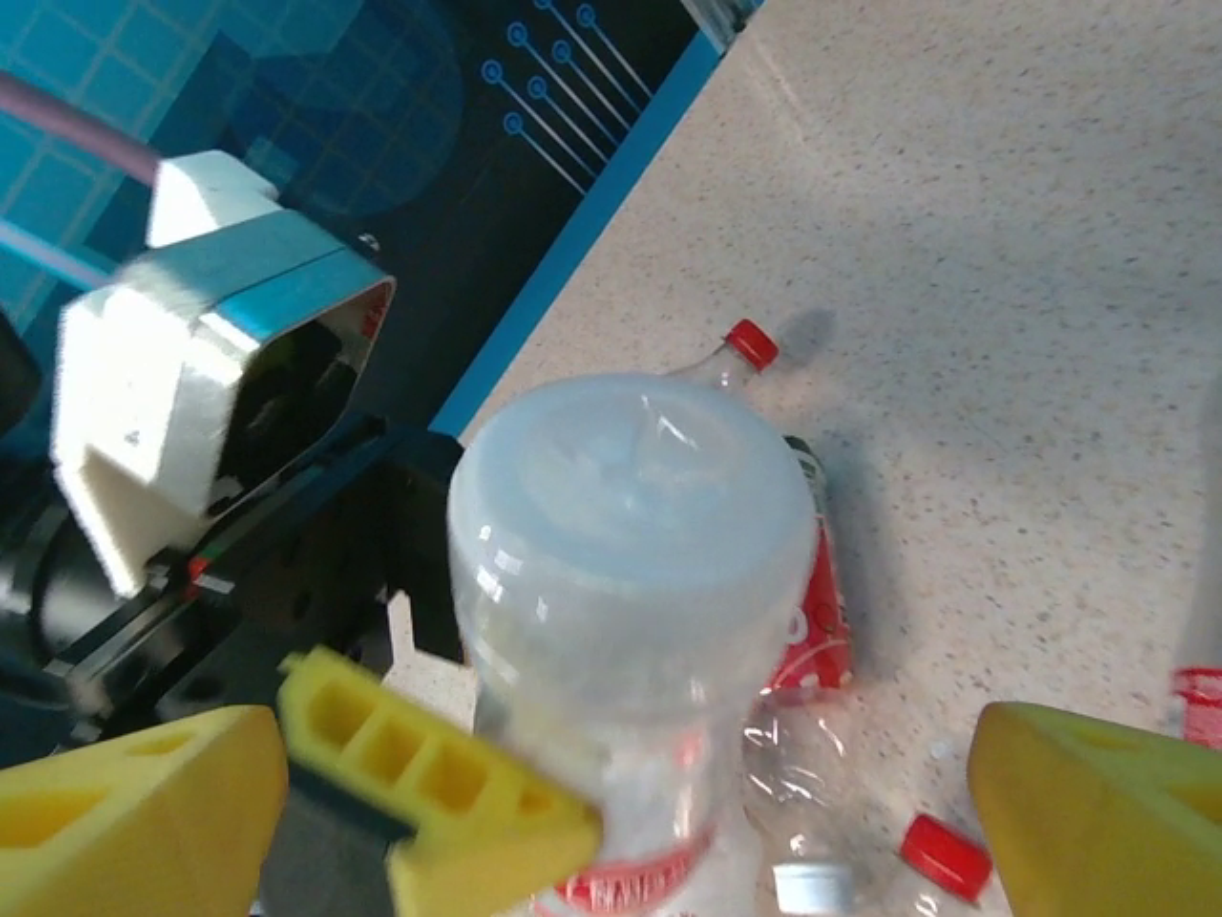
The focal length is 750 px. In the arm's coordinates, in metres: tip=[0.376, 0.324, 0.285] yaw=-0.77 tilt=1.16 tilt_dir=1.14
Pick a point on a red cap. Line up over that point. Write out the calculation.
Red cap: at (948, 858)
Spot straight below the gripper: (1063, 881)
Gap right in the image ≈ -0.027 m
Gap up in the image ≈ 0.007 m
Image right, in the arm's axes = (cos(yaw), sin(yaw)) = (cos(-0.77), sin(-0.77)) = (0.718, -0.696)
Image up, in the arm's axes = (-sin(yaw), cos(yaw)) = (0.696, 0.718)
Move = gap right · image right + gap up · image up = -0.027 · (0.718, -0.696) + 0.007 · (0.696, 0.718) = (-0.015, 0.024) m
Target = tip + move = (0.376, 0.324) + (-0.015, 0.024) = (0.361, 0.348) m
Distance to move = √((-0.015)² + 0.024²) = 0.028 m
Lined up before the move (within 0.02 m)? 0.028 ≥ 0.02, so no
